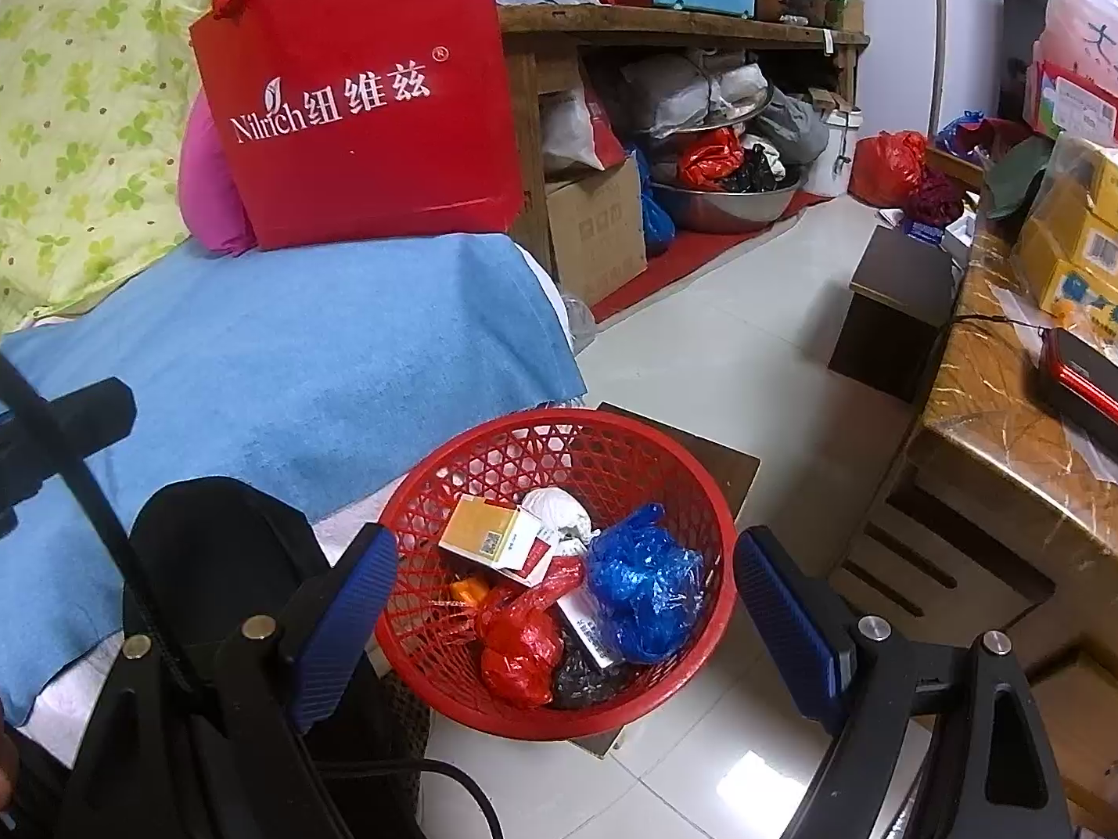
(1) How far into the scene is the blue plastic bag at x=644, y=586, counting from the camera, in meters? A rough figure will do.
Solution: 0.27 m
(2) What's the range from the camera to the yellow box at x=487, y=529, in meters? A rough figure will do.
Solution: 0.32 m
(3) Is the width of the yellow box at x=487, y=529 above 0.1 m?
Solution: No
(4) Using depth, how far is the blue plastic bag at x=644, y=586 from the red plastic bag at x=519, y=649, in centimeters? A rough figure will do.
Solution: 10 cm
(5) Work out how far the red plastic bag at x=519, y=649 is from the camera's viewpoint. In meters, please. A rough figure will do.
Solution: 0.29 m
